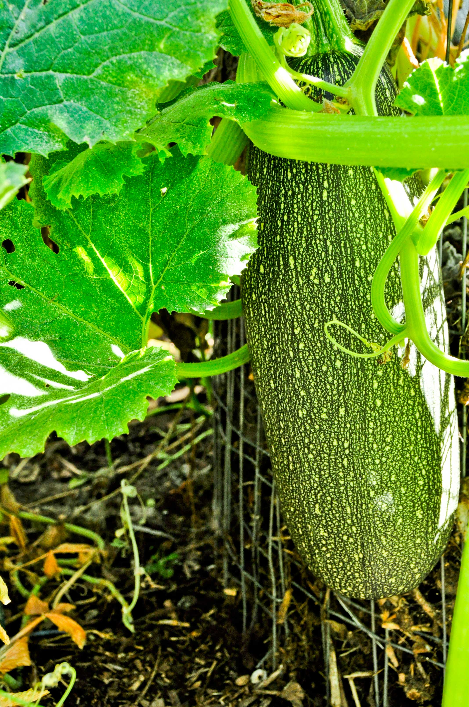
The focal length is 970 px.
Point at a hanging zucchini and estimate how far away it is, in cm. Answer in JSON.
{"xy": [331, 394], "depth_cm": 60.9}
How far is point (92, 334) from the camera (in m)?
0.627
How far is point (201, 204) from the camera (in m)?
0.597
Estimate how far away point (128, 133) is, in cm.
52.1
